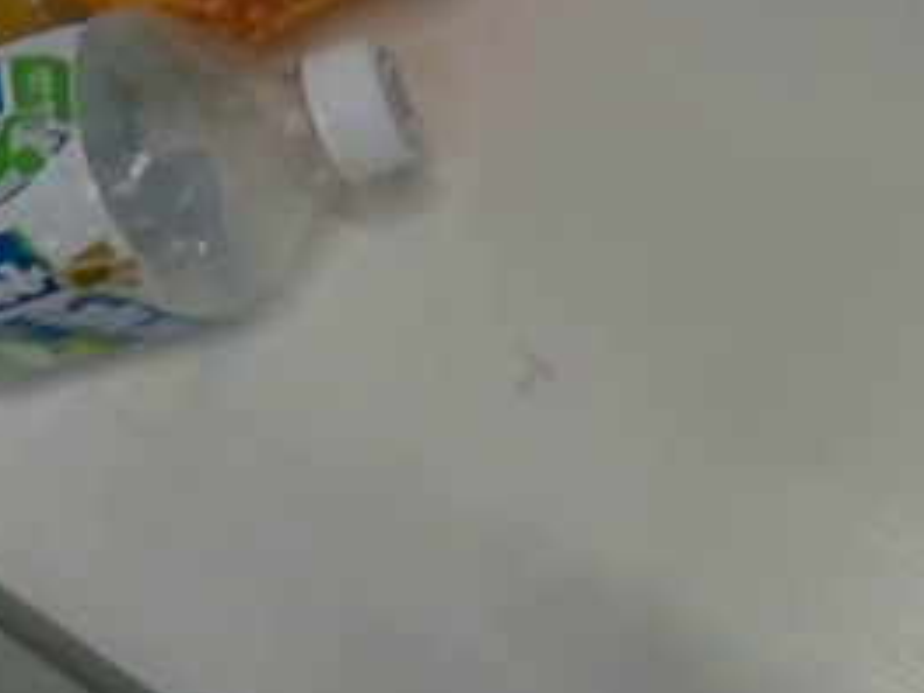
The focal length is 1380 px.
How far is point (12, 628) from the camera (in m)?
0.343
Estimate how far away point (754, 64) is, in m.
0.330
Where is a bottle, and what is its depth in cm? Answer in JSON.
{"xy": [82, 190], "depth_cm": 28.7}
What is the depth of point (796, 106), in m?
0.326
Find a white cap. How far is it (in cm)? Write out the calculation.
Pixel: (355, 85)
Endpoints: (338, 46), (384, 175)
Span in pixels = sqrt((384 - 338)^2 + (175 - 46)^2) = 137 px
Actual span: about 2.9 cm
Depth = focal length * actual span / span in pixels = 1380 * 2.9 / 137 = 29.2 cm
